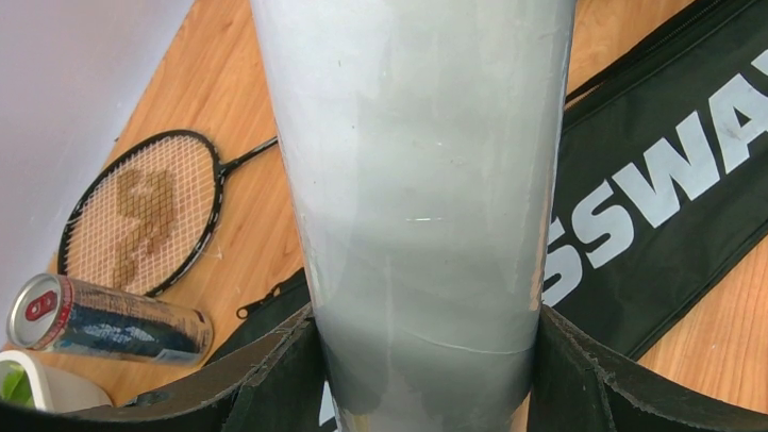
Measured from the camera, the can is 0.307 m away.
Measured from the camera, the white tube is 0.077 m away.
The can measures 0.049 m across.
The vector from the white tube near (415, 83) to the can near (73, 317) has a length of 0.340 m.
